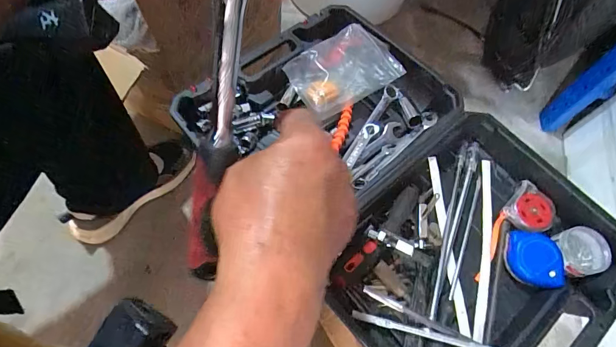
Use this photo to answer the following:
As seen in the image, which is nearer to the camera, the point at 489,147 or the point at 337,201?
the point at 337,201

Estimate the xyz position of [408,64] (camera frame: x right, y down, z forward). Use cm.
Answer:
(14.4, -15.6, 52.8)

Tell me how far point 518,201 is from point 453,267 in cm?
13.9

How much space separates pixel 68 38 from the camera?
0.253 m

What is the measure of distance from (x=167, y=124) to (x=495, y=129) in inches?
22.84

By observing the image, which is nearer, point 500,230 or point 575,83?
point 500,230

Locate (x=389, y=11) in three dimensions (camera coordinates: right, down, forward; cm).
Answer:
(20.2, -40.2, 91.3)

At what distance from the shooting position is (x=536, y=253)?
46.2 cm

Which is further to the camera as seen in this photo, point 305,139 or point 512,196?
point 512,196

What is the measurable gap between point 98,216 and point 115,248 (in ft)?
0.288

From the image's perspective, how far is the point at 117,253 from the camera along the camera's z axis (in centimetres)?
69.6

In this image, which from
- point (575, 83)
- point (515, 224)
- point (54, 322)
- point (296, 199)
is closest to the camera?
point (296, 199)

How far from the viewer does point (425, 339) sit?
42.0 centimetres

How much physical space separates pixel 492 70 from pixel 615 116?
0.869 ft

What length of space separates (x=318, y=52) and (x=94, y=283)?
57.8 cm

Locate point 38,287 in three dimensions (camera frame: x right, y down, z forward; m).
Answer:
(-0.486, 0.206, 0.663)

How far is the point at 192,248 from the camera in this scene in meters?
0.725

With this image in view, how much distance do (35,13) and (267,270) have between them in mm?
233

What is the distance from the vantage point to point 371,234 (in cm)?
45.7

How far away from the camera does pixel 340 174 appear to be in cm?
21.3

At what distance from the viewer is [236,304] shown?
160mm

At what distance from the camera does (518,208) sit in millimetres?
505

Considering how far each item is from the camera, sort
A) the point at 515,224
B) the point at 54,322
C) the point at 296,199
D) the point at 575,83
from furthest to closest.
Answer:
the point at 575,83
the point at 54,322
the point at 515,224
the point at 296,199
